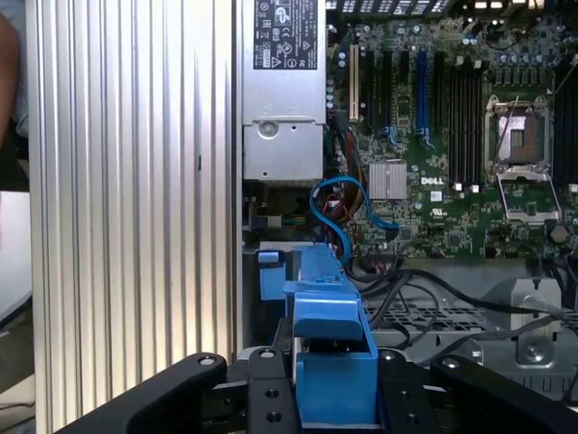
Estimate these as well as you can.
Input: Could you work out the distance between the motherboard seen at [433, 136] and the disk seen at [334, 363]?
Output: My estimate is 38.2 cm.
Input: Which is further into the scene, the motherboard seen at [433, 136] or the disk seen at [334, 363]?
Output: The motherboard.
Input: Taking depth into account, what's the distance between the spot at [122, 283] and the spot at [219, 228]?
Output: Estimated: 14.1 cm.
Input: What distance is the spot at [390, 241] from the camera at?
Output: Around 42.8 cm.
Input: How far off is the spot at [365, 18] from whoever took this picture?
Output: Roughly 41.3 cm from the viewpoint.
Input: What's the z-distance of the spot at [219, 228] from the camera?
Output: Looks like 44.0 cm.
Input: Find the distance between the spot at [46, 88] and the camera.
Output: It's 43.9 cm away.
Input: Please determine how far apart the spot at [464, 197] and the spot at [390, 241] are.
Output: Somewhere around 10.4 cm.
